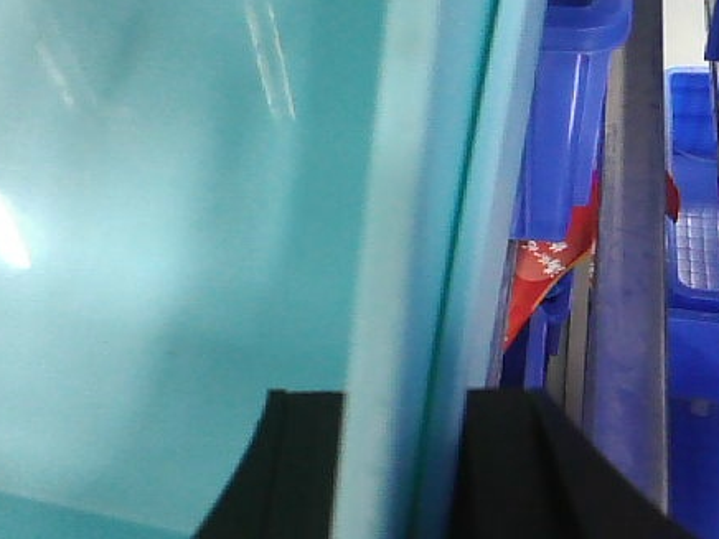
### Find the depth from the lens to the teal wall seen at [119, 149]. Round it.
0.22 m

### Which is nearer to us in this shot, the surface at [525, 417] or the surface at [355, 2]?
the surface at [525, 417]

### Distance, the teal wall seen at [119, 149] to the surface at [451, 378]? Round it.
0.15 m

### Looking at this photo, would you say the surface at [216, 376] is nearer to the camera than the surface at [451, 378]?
no

